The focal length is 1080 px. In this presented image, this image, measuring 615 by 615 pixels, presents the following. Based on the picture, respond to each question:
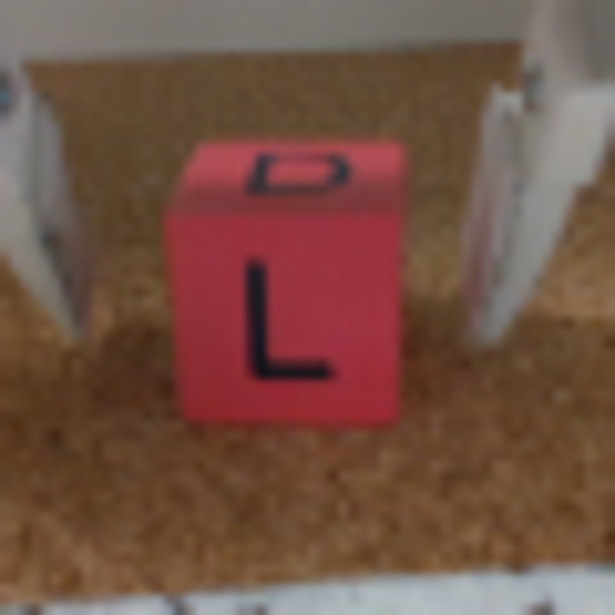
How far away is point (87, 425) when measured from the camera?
168mm

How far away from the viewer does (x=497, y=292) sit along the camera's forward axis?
183mm

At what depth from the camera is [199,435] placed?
16.4 centimetres

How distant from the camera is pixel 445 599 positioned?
5.56 inches

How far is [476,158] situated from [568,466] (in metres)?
0.14

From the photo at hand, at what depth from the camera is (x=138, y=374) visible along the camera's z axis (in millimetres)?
182

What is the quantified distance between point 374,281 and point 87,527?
52 millimetres

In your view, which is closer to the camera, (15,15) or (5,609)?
(5,609)

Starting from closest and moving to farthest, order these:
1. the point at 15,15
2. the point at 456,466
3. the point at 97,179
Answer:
the point at 456,466 → the point at 97,179 → the point at 15,15

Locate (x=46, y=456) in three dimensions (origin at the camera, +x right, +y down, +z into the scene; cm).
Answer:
(-3.9, 2.2, 16.0)

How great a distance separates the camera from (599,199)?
25.2cm

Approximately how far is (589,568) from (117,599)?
2.34 inches

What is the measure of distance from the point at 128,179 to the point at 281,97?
0.09 meters

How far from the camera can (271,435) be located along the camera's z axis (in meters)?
0.16

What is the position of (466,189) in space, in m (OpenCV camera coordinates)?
(0.039, -0.029, 0.261)

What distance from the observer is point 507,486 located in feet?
0.49

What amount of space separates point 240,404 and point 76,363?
37 millimetres

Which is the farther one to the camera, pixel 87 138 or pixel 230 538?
pixel 87 138

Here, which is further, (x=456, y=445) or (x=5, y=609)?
(x=456, y=445)

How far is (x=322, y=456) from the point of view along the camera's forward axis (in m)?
0.16

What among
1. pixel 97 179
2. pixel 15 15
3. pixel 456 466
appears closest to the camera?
pixel 456 466

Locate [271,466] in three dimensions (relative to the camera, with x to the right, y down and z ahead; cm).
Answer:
(-0.5, 2.3, 15.6)
